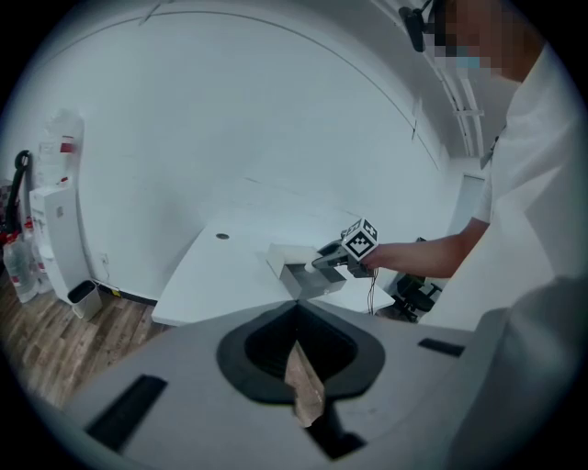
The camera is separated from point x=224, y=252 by 51.8cm.
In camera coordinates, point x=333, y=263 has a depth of 38.0cm.
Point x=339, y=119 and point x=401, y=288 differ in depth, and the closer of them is point x=339, y=119.
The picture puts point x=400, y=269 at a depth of 31.1cm.
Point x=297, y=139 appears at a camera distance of 69.1cm.
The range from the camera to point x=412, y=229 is 141.2cm.
